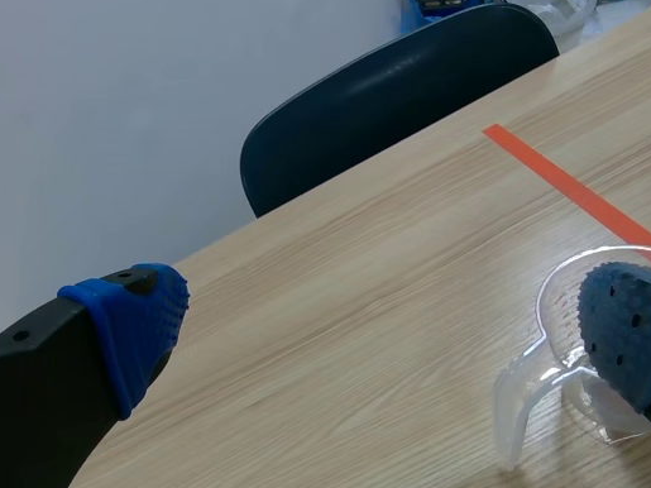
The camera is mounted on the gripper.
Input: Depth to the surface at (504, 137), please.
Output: 546mm.
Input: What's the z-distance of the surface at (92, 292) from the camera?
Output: 87mm.
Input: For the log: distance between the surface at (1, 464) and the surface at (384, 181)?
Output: 532mm.
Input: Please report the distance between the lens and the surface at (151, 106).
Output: 852mm.
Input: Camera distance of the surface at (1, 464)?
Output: 66mm.
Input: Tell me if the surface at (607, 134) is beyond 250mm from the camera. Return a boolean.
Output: True
